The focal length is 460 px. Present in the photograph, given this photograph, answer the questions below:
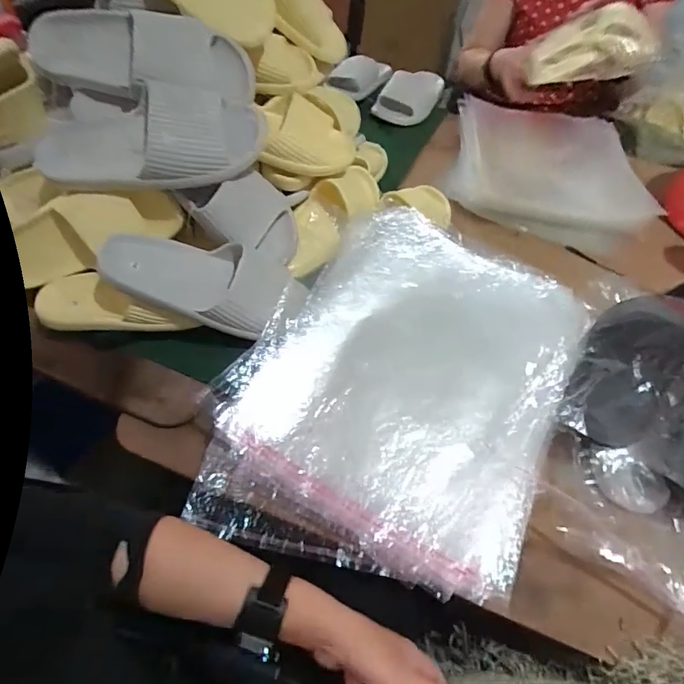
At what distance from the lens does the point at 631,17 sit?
2.580 feet

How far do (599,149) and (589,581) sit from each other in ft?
2.55

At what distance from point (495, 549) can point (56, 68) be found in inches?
30.69

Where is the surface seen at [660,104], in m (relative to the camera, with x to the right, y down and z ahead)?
(0.692, -0.517, 1.008)

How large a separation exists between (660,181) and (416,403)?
772 millimetres

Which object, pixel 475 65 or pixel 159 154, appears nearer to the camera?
pixel 159 154

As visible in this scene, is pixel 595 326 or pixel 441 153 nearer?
pixel 595 326

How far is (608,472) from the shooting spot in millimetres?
496

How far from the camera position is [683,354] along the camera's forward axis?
0.51m

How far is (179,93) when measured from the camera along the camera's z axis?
575 millimetres

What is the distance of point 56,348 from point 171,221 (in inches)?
8.92

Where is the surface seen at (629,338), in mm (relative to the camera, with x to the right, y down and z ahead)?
(325, -4, 525)

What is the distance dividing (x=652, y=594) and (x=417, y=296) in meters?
0.41

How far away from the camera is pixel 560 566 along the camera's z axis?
48.8 centimetres

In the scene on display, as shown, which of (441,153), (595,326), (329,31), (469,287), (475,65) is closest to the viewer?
(595,326)

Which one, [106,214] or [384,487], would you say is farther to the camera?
[106,214]

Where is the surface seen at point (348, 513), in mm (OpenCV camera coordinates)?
(6, 173, 468)

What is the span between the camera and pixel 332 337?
573 millimetres

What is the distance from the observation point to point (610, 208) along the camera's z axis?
787 millimetres

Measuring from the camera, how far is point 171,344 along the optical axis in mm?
625

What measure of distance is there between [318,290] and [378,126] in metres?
0.56

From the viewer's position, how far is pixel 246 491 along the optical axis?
1.718 feet

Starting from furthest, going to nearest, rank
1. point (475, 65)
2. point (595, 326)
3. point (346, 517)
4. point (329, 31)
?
point (475, 65) > point (329, 31) > point (595, 326) > point (346, 517)
